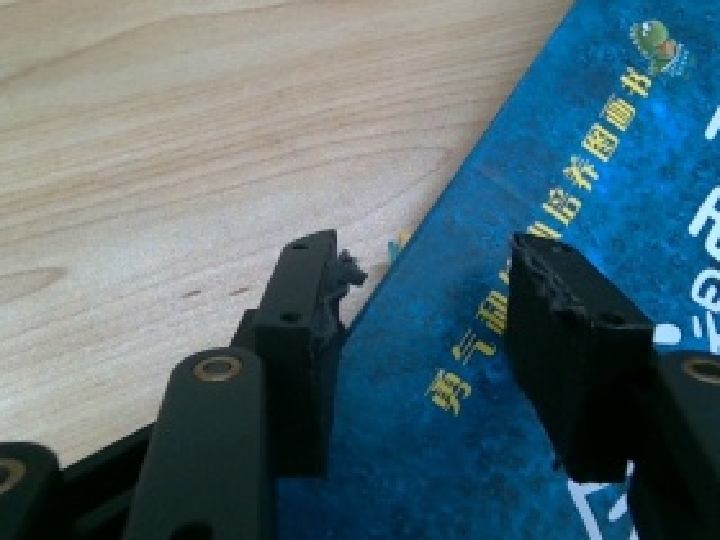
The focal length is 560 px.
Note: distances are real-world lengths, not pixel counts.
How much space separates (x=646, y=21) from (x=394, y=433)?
0.135m

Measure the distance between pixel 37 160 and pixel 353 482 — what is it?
0.347 ft

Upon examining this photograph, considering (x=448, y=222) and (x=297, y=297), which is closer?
(x=297, y=297)

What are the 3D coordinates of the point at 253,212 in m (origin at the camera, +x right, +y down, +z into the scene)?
(-0.027, -0.014, 0.140)

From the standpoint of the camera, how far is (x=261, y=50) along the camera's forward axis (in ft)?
0.493

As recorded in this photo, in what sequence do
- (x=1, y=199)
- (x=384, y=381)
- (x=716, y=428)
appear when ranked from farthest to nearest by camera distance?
(x=1, y=199), (x=384, y=381), (x=716, y=428)

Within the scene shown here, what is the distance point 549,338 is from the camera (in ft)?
0.284

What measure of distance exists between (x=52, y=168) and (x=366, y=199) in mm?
76

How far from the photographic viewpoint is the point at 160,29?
0.147m

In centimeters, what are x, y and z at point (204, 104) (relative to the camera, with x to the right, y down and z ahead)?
(-4.0, -4.3, 14.4)

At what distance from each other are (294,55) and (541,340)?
10.4 centimetres

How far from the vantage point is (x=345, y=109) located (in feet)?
0.493

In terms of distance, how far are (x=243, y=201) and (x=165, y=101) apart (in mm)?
33

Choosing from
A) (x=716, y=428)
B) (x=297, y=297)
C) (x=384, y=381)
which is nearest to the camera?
(x=716, y=428)

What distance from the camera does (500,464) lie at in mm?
103

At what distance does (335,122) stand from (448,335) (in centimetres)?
6.9

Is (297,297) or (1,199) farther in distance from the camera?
(1,199)

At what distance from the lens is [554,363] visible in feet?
0.277

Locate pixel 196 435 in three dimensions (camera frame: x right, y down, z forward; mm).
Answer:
(-18, 18, 60)

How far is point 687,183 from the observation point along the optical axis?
13.7 cm

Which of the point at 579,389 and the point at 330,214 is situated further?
the point at 330,214

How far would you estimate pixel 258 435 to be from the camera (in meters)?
0.061

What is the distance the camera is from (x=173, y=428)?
0.061 metres
